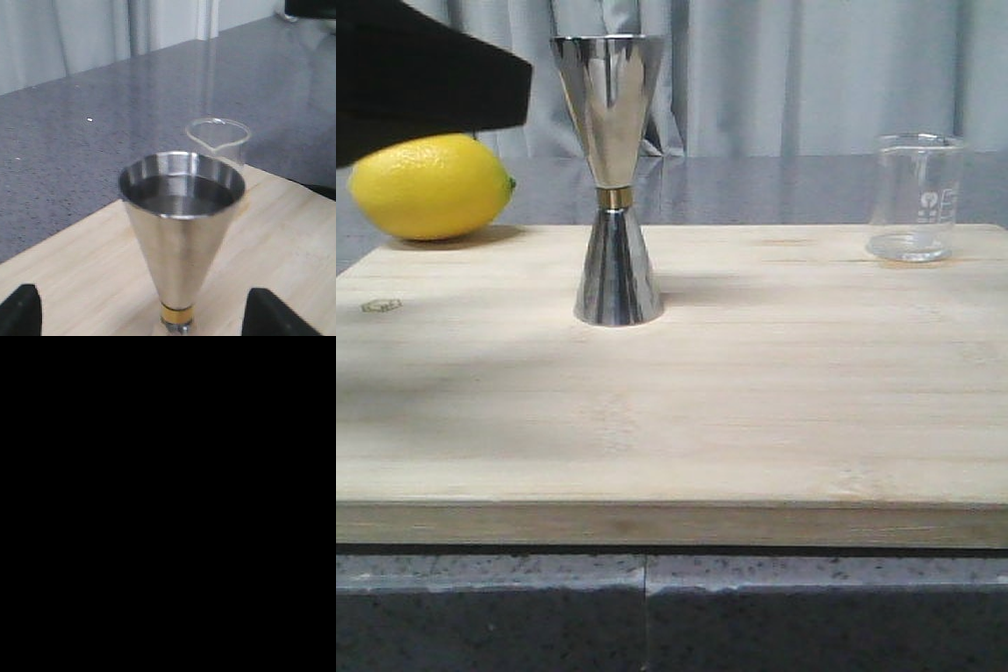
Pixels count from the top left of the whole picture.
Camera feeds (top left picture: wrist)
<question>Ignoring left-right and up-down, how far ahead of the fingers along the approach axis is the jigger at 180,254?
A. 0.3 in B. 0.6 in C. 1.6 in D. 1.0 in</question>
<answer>C</answer>
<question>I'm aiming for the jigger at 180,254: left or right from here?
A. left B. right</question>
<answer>B</answer>
